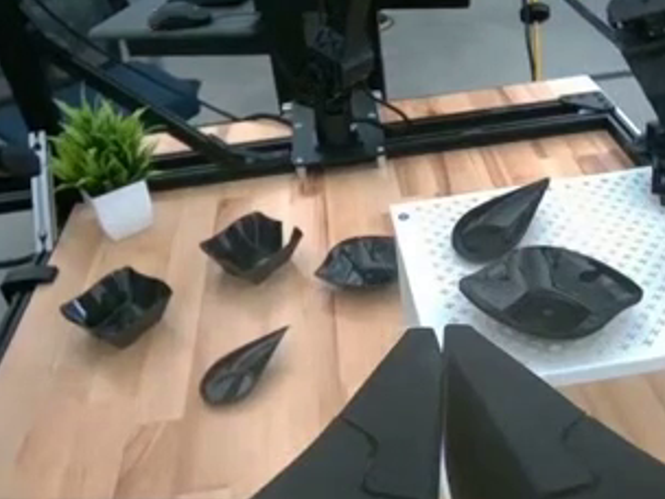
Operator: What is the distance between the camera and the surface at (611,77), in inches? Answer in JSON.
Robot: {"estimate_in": 114.5}
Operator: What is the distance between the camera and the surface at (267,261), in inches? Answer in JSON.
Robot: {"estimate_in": 29.3}
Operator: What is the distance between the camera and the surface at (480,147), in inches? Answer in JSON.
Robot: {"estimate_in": 36.8}
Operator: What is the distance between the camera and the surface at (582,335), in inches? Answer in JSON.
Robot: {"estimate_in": 16.3}
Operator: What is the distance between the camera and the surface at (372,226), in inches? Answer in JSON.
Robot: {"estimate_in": 32.1}
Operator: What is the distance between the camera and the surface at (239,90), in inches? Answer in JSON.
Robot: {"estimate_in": 124.6}
